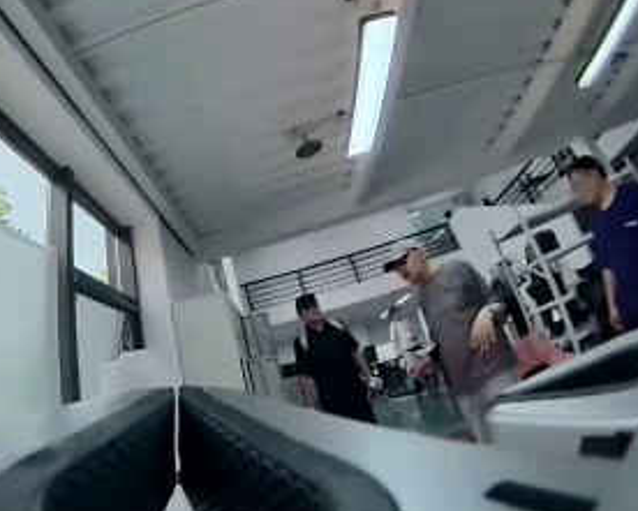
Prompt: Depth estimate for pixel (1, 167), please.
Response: 1158 mm.

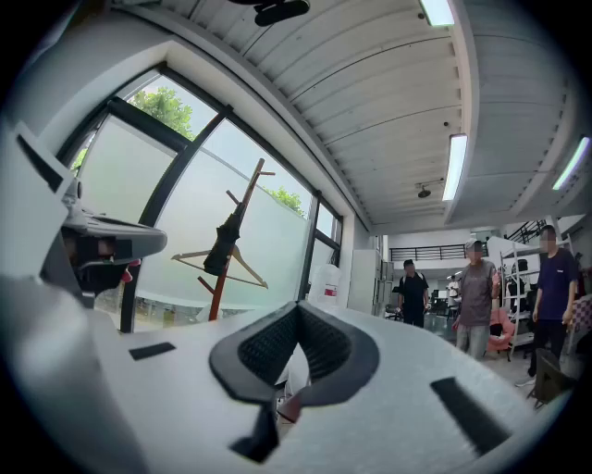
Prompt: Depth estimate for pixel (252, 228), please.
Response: 1357 mm.

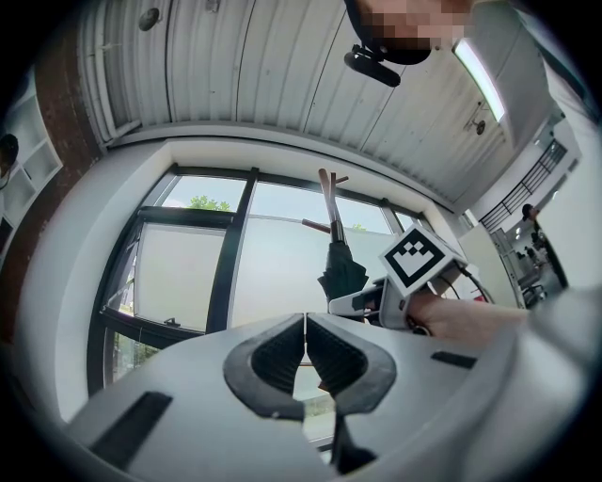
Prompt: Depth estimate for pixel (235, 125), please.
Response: 1087 mm.

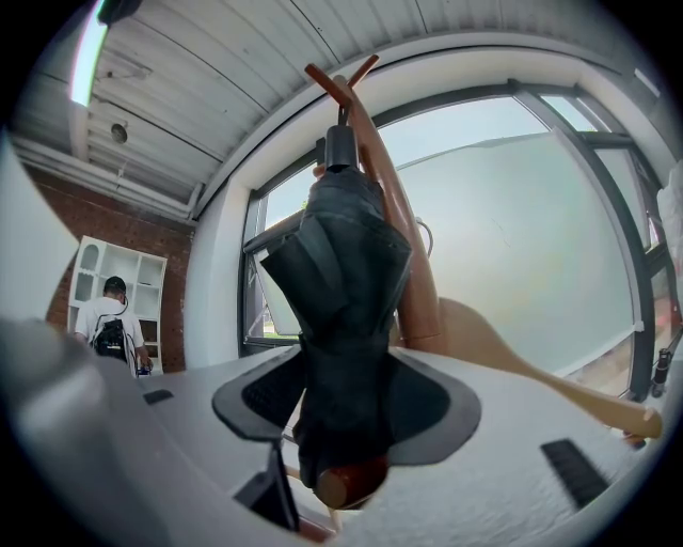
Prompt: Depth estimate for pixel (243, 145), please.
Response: 1125 mm.

